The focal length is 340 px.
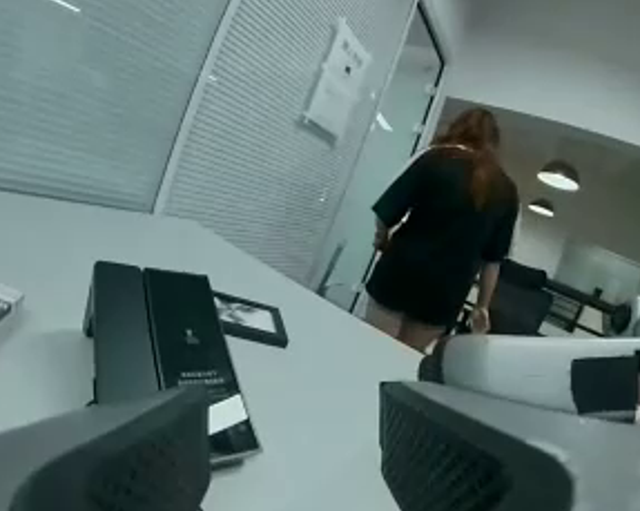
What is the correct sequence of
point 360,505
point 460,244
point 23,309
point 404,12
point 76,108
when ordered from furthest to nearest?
point 404,12 → point 460,244 → point 76,108 → point 23,309 → point 360,505

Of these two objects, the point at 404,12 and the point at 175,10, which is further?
the point at 404,12

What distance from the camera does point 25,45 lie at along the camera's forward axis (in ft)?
1.591

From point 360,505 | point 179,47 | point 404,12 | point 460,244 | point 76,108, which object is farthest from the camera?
point 404,12

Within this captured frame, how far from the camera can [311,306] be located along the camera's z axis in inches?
27.73

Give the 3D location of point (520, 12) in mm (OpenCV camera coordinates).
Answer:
(1741, -1998, 2220)

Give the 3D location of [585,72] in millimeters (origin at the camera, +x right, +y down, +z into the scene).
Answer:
(2056, -1337, 2008)

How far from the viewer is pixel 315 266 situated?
1943 millimetres

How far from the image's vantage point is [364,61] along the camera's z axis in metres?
1.490

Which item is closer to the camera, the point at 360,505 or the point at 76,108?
the point at 360,505

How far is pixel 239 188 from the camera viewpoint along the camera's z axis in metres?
1.207

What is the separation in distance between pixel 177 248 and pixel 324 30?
1.091 m

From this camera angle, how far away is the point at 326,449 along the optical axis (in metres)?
0.315

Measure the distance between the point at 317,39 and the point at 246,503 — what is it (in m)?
1.445

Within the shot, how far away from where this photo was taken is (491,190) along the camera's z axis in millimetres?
1195

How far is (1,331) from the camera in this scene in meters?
0.237

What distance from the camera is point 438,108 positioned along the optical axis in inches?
100.09

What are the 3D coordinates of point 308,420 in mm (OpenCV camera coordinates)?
(-10, 181, 352)

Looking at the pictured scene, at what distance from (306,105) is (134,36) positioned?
76.9cm

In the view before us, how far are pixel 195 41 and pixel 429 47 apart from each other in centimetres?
201.8

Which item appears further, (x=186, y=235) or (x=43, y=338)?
(x=186, y=235)

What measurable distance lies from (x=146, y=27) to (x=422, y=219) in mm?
1121

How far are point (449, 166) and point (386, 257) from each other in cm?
43.5
